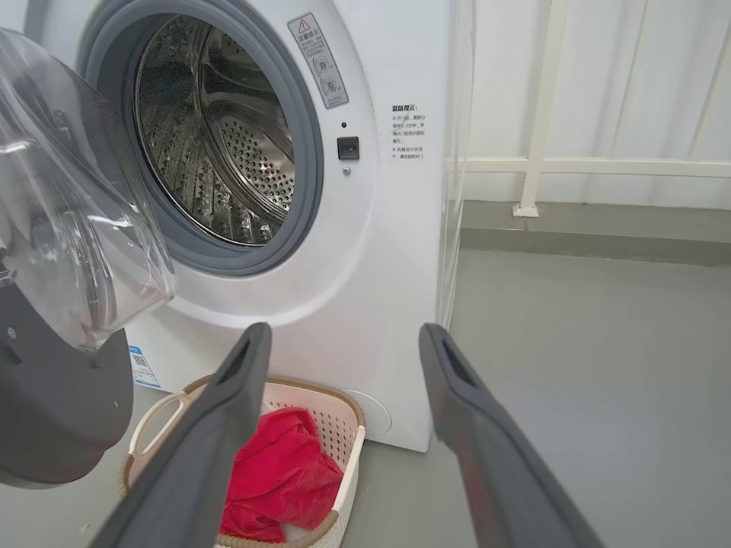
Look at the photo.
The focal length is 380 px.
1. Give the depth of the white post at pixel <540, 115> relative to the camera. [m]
1.138 m.
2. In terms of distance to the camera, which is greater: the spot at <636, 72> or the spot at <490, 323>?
The spot at <636, 72>.
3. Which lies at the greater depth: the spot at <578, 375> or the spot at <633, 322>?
The spot at <633, 322>.
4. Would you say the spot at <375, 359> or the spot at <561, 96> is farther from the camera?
The spot at <561, 96>.
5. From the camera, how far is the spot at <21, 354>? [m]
0.191 m.
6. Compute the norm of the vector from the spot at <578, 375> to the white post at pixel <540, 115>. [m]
0.762 m.
